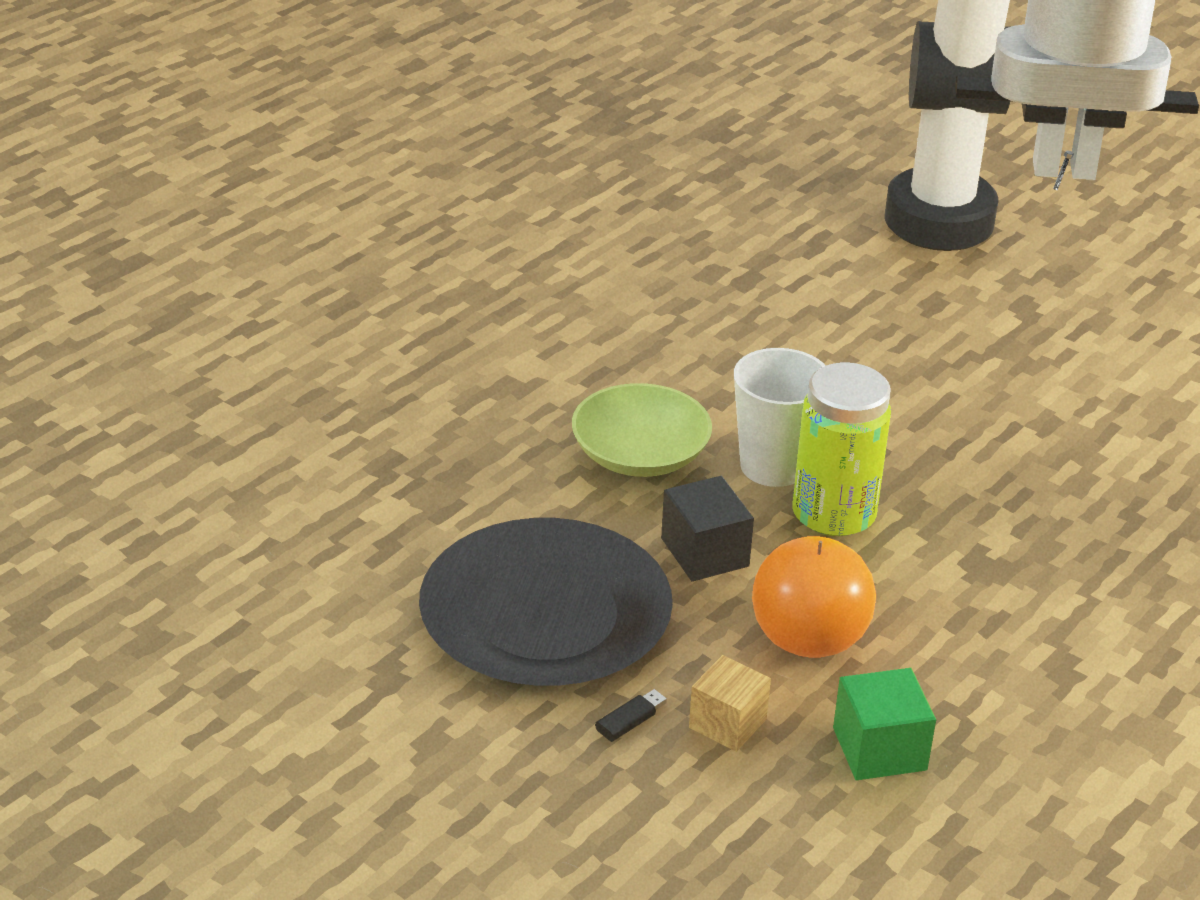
What depth does the camera see the plate at (x=545, y=601) at? Report lengths in metres.
1.45 meters
hey which is further back, the spot at pixel (x=655, y=339) or the block at (x=707, y=528)
The spot at pixel (x=655, y=339)
Estimate, in the real 3D scene, the distance from the cube at (x=729, y=703) to the block at (x=707, y=528). Report lengths in metres.
0.16 meters
Depth estimate for the cube at (x=729, y=703), please. Report lengths in metres.
1.32 meters
How long would a straight line from the plate at (x=545, y=601) to the cup at (x=771, y=412) be? Report lengths in metres.
0.22 meters
For the spot at pixel (x=1127, y=204) and the cup at (x=771, y=412), which is farther from the camera?
The spot at pixel (x=1127, y=204)
Is the spot at pixel (x=906, y=470) less than 0.8 meters from the camera? Reply YES or NO.
NO
